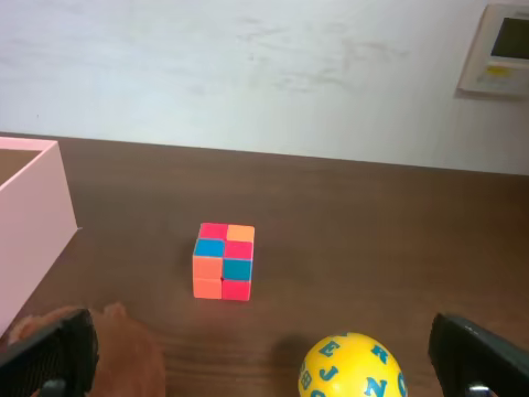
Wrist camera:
Reaching the yellow letter ball seen at column 351, row 368 means the fingers travel 5 cm to the right, 10 cm down and 7 cm forward.
The separation between the fingertips and the colour cube seen at column 223, row 255 measures 21 cm.
